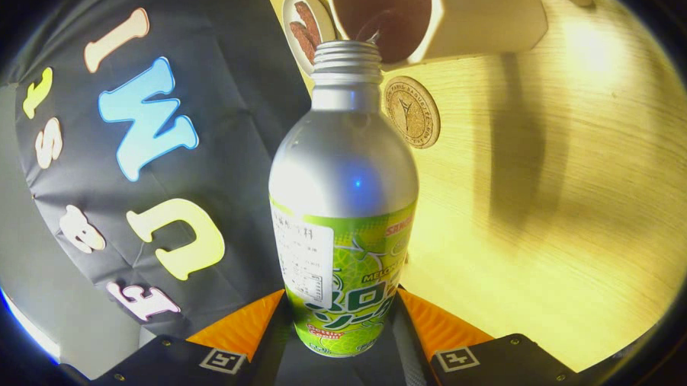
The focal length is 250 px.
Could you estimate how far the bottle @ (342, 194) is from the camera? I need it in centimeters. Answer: 7.8 cm
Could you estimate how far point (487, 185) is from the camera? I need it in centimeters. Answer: 23.3 cm
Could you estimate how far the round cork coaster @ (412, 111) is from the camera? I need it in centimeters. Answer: 27.8 cm
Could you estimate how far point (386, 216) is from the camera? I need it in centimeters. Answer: 8.4 cm
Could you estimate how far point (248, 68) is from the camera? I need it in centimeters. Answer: 58.8 cm
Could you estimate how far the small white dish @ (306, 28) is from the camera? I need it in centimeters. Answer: 34.2 cm
